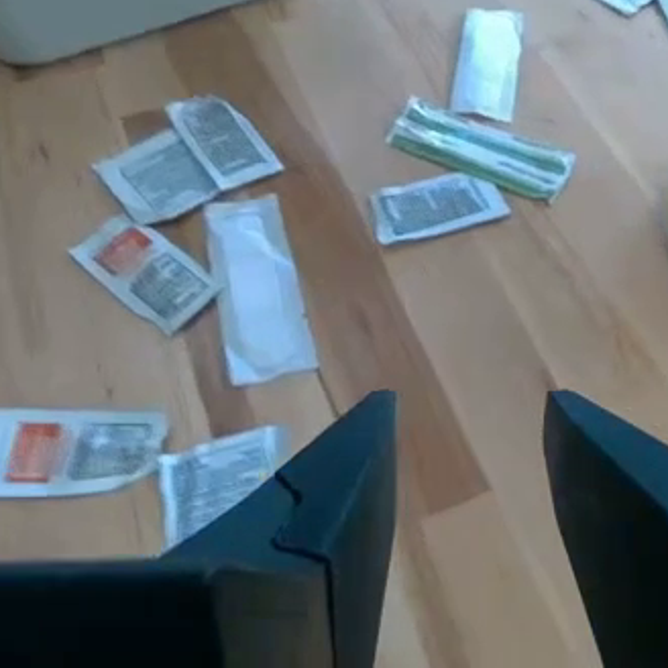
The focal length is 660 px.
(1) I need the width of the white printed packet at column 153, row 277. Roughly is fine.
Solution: about 30mm
